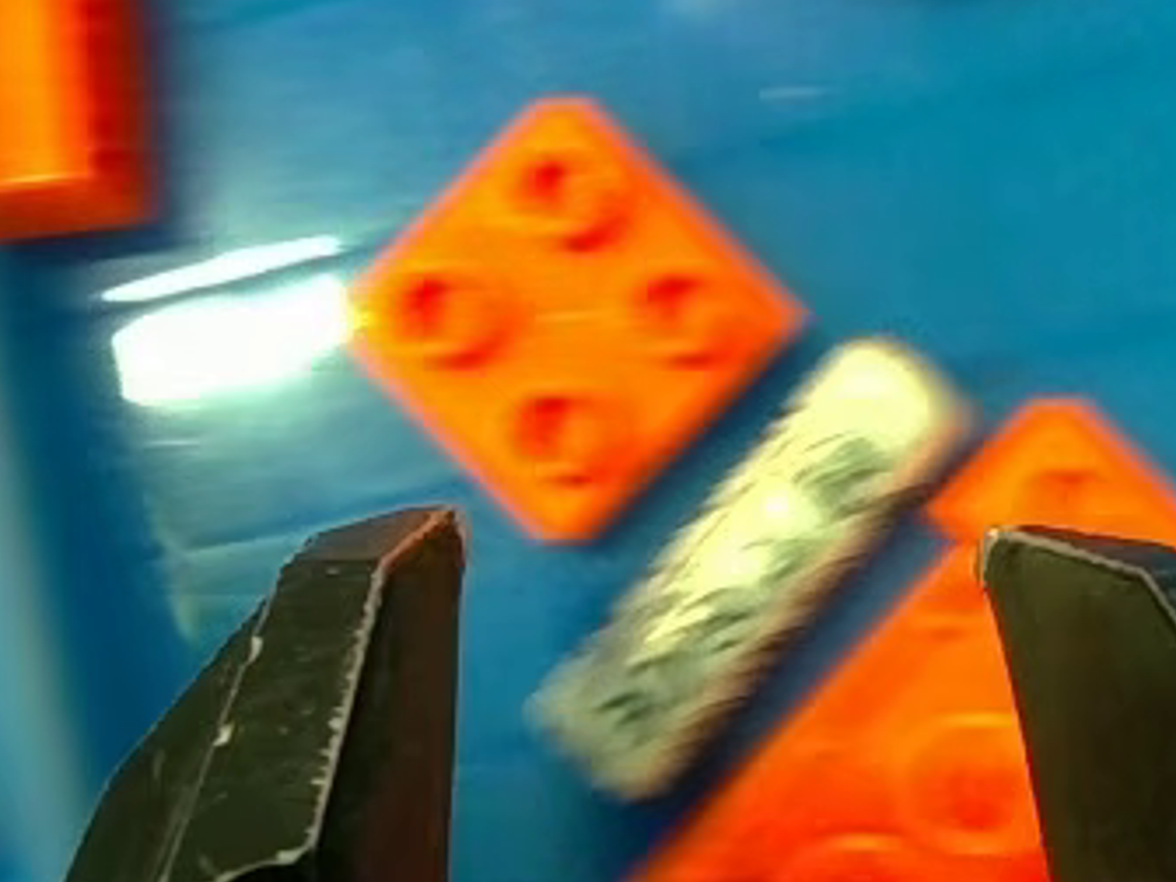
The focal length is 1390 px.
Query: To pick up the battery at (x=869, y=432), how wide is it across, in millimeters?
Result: It measures about 14 millimeters.
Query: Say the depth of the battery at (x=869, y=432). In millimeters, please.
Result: 132 millimeters or so.
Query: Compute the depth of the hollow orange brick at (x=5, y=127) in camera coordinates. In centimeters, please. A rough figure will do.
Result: Roughly 13 centimeters.
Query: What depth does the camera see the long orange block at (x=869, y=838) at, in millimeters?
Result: Estimated at 125 millimeters.
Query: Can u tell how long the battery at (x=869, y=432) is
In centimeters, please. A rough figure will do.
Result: Around 5 centimeters long.
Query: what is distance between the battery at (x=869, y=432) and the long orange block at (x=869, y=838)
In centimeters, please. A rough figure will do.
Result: My estimate is 4 centimeters.
